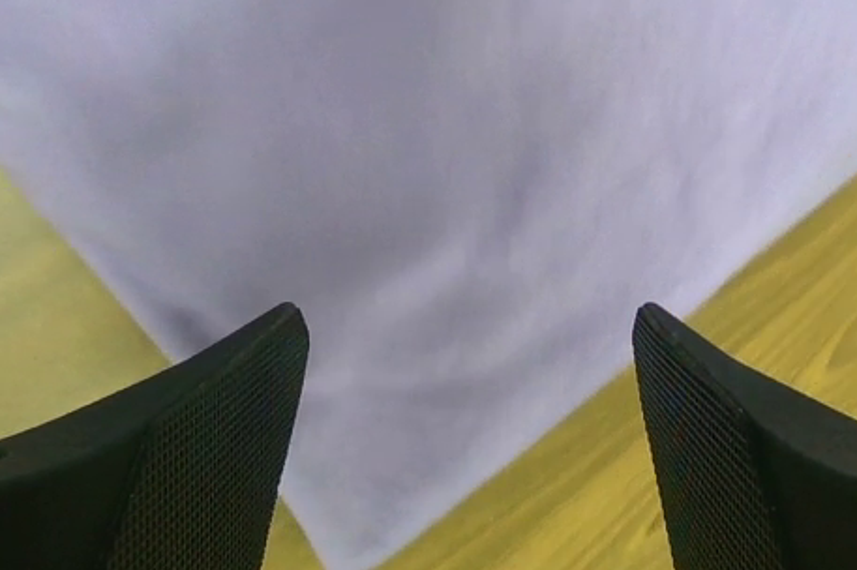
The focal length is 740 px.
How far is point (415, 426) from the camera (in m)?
0.21
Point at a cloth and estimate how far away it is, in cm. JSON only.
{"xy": [464, 62], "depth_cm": 19.3}
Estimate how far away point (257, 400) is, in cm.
12.1
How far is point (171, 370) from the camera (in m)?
0.11
